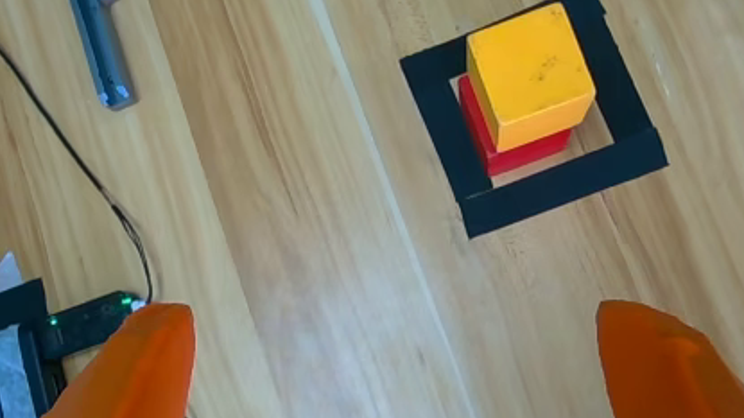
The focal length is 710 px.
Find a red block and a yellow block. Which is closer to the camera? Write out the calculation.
Red block: at (551, 146), depth ≈ 32.8 cm
Yellow block: at (531, 76), depth ≈ 27.3 cm
Depths: 27.3 < 32.8
Closer to the camera: yellow block
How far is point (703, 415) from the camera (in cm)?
10.6
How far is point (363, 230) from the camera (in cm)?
36.1
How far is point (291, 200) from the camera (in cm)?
36.9
